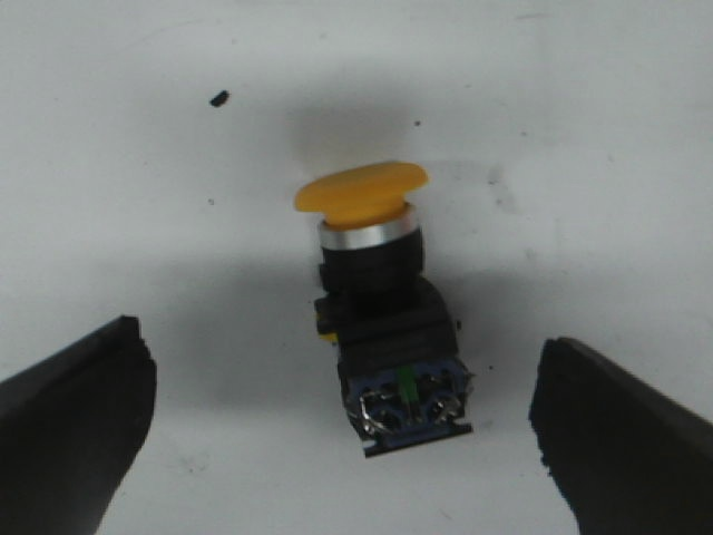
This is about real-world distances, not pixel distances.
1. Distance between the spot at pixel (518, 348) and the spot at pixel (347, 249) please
2.9 inches.
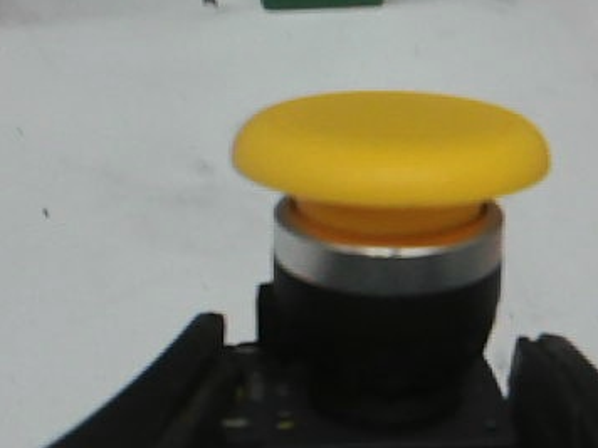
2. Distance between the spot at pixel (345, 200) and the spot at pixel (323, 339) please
0.8 inches.
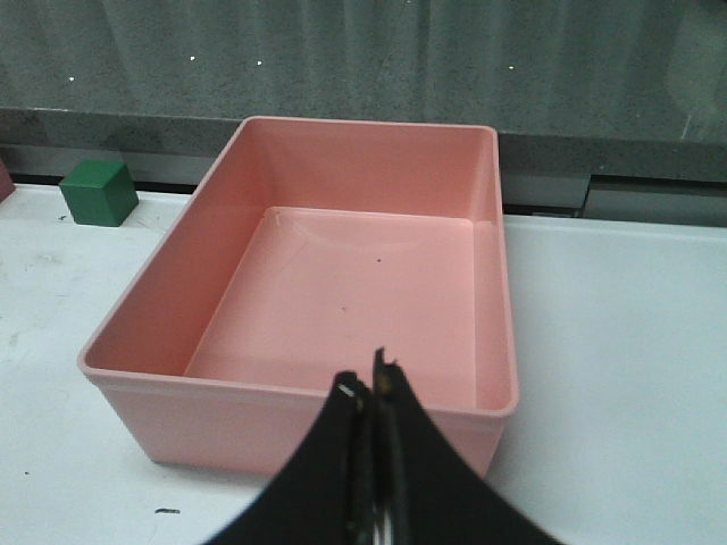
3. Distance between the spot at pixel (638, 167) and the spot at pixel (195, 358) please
17.0 inches.
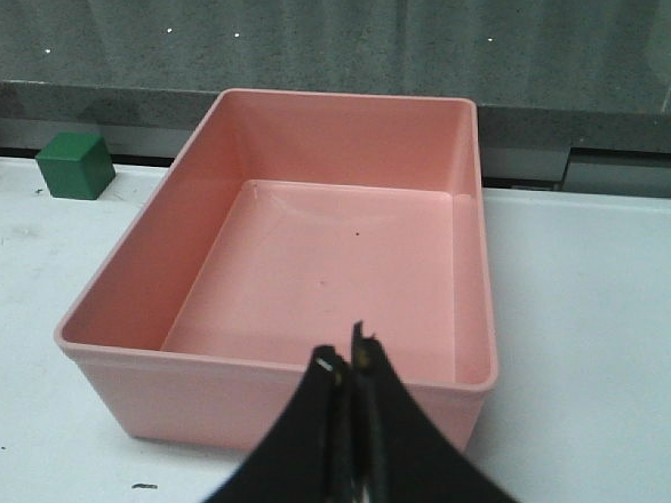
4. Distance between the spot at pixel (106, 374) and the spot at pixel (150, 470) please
3.2 inches.
